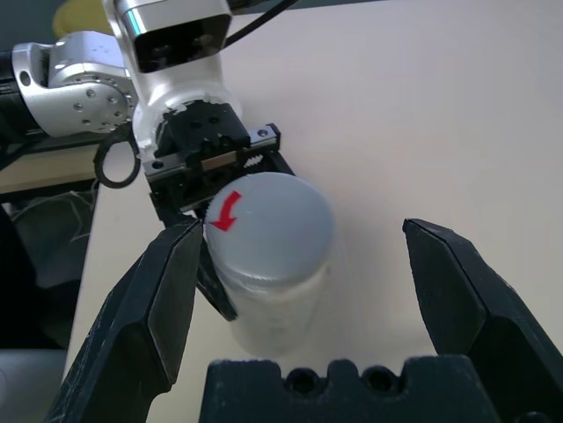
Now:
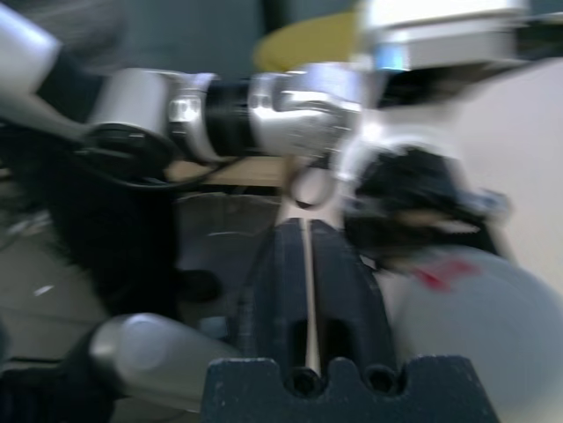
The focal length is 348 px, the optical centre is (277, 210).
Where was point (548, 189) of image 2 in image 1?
[358, 125]
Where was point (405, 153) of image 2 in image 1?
[185, 108]
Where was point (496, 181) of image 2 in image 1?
[317, 125]
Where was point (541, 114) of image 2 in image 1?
[346, 58]
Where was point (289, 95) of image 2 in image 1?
[58, 68]
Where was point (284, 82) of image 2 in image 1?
[49, 55]
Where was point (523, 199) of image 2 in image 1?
[340, 137]
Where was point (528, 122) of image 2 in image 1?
[337, 68]
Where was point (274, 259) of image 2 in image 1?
on the gripper
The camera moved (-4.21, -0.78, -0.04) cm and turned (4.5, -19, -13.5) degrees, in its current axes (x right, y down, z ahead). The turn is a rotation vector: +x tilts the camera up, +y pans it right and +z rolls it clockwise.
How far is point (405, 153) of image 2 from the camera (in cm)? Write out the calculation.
Match in image 1: (185, 108)
Lens distortion: small
Corrected for the turn = (185, 108) rotated by (-4.5, 19, 13.5) degrees = (324, 134)
Shift in x = 324 − 405 = -81 px
Pixels from centre = 324 − 277 = 47 px
Depth = (focal length × move right − pixels from centre × move ahead) / shift = (348 × (-4.21) − 47 × (-0.04)) / (-81) = (-1465.08 − (-1.88)) / (-81) = -1463.2 / (-81) = 18.1 cm
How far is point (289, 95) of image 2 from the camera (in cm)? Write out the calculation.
Match in image 1: (58, 68)
Lens distortion: small
Corrected for the turn = (58, 68) rotated by (-4.5, 19, 13.5) degrees = (227, 86)
Shift in x = 227 − 289 = -62 px
Pixels from centre = 227 − 277 = -50 px
Depth = (focal length × move right − pixels from centre × move ahead) / shift = (348 × (-4.21) − (-50) × (-0.04)) / (-62) = (-1465.08 − 2) / (-62) = -1467.08 / (-62) = 23.7 cm
